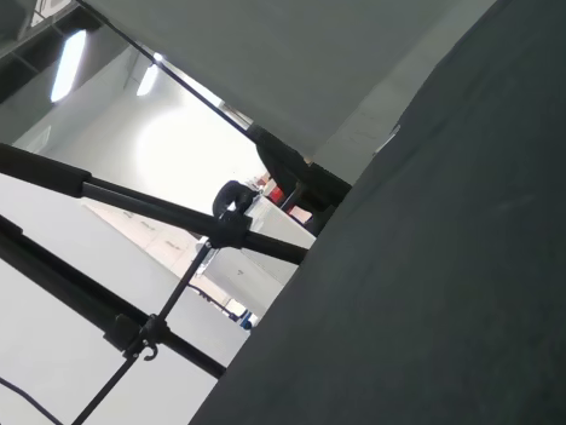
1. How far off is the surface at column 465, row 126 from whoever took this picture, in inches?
Roughly 18.3 inches
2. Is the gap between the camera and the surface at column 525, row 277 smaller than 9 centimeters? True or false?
False
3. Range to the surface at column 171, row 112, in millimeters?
Roughly 6842 millimeters
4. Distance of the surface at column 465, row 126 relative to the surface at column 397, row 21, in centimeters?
Roughly 134.7 centimeters
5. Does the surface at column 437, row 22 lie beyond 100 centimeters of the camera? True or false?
True
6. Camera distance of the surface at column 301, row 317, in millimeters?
Roughly 488 millimeters
